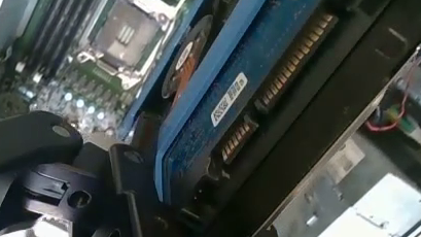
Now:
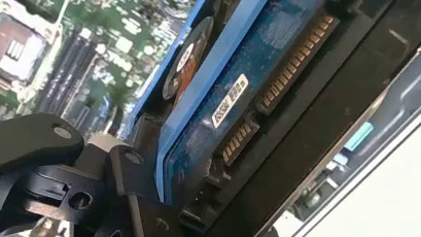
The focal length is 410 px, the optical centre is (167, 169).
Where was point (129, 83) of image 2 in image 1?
hidden
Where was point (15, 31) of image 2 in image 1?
[129, 15]
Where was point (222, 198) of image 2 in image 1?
moved
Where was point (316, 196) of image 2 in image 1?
out of view
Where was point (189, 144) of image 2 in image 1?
moved
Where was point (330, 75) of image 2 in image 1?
moved
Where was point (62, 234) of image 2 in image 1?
hidden
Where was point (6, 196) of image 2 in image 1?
on the gripper
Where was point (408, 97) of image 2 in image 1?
out of view
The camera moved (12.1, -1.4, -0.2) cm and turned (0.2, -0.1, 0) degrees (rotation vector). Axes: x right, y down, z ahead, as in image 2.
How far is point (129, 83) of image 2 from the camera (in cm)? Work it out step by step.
Same point in image 1: hidden, so can't triangulate
Depth ≈ 45.4 cm
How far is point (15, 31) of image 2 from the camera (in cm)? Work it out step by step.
Same point in image 1: (129, 15)
Lens distortion: small
With the camera's turn undone = (129, 15) rotated by (-0.2, 0.1, 0) degrees = (130, 17)
Parallax in x = 130 - 15 = 115 px
Pixels from centre = 130 - 167 = -37 px
Depth = (focal length × move right - pixels from centre × move ahead) / parallax = (410 × 12.1 - (-37) × (-0.2)) / 115 = (4961 - 7.4) / 115 = 4953.6 / 115 = 43.1 cm
